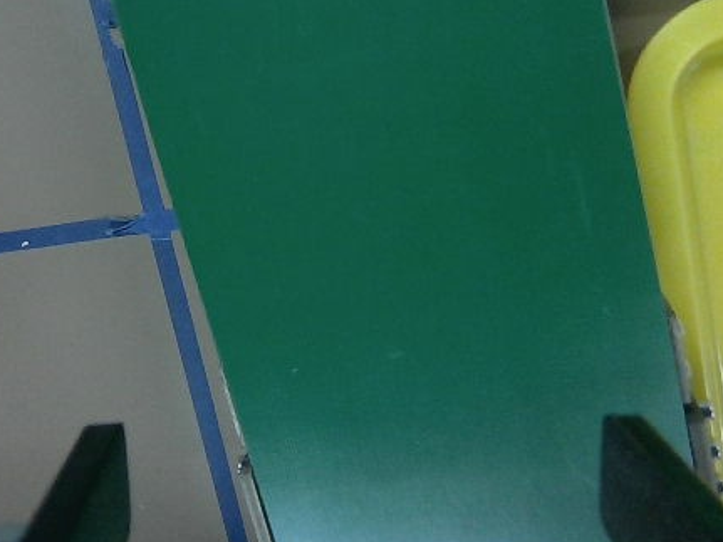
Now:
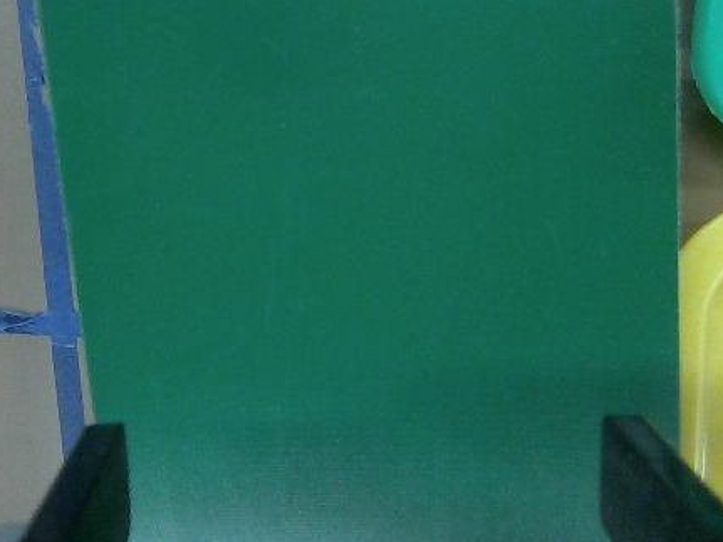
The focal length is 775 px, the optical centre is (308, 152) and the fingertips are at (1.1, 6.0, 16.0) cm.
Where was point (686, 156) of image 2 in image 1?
out of view
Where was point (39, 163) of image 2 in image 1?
[118, 92]
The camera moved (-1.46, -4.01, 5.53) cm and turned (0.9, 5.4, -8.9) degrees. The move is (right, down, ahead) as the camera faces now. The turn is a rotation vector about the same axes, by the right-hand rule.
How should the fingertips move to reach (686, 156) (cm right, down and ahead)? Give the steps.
In image 1: out of view, so can't triangulate
Depth by eye ~ 24.2 cm
Right of the camera = (x - centre x) * depth / focal length = (686 - 308) * 24.2 / 775 = 11.8 cm
Down from the camera = (y - centre y) * depth / focal length = (156 - 152) * 24.2 / 775 = 0.1 cm
Offset = (right, down, depth) - fingertips = (11.8, 0.1, 24.2) - (1.1, 6.0, 16.0) = (10.7, -5.9, 8.2) cm
If I closed now, would that point be between the fingertips? no
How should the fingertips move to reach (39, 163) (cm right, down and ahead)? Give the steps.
In image 1: (118, 92)
Lens distortion: small
Without the rotation = (118, 92) rotated by (-0.9, -5.4, 8.9) degrees = (50, 68)
Shift in y = 68 - 163 = -95 px
Pixels from centre = 68 - 152 = -84 px
Depth = (focal length * move down - pixels from centre * move ahead) / shift = (775 * (-4.01) - (-84) * 5.53) / (-95) = (-3107.75 - (-464.52)) / (-95) = -2643.23 / (-95) = 27.8 cm
Right of the camera = (x - centre x) * depth / focal length = (39 - 308) * 27.8 / 775 = -9.6 cm
Down from the camera = (y - centre y) * depth / focal length = (163 - 152) * 27.8 / 775 = 0.4 cm
Offset = (right, down, depth) - fingertips = (-9.6, 0.4, 27.8) - (1.1, 6.0, 16.0) = (-10.7, -5.6, 11.8) cm
If I closed now, would that point be between the fingertips? no
